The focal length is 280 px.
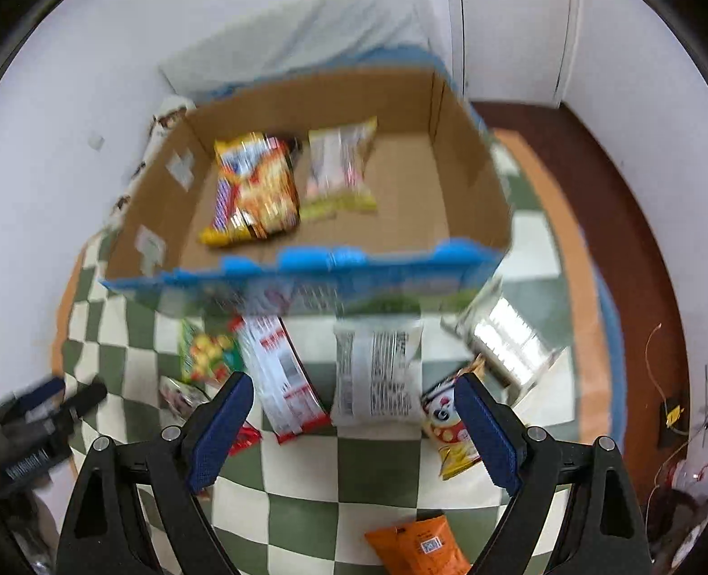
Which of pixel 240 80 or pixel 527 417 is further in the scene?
pixel 240 80

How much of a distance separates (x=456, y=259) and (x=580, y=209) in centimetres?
180.3

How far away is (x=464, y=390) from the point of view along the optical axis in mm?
100

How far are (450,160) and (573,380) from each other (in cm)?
26.8

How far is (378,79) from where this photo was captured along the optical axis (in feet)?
0.904

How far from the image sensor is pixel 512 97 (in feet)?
5.416

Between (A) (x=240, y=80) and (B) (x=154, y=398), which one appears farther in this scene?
(A) (x=240, y=80)

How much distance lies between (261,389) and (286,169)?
26.0 cm

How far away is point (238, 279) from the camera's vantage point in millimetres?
185

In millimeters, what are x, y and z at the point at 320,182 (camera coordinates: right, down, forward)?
(-39, -122, 306)

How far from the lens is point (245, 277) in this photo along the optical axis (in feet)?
0.595

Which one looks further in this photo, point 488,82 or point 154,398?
point 488,82

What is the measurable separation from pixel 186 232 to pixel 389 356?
31.6cm

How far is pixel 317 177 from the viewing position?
0.308 metres

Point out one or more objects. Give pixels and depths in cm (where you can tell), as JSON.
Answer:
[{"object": "green-and-white checked cloth", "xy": [309, 480], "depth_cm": 23.3}, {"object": "orange snack bag", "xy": [259, 183], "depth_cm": 29.9}, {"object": "brown floor", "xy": [641, 308]}, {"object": "clear plastic packet", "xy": [504, 340]}, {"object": "pale packet", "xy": [340, 169], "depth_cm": 30.4}, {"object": "open cardboard box", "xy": [463, 142], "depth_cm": 22.1}]

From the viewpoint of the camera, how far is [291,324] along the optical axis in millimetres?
289

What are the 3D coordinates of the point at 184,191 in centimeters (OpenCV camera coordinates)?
(-24.1, -14.1, 32.8)

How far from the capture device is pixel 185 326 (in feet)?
1.011
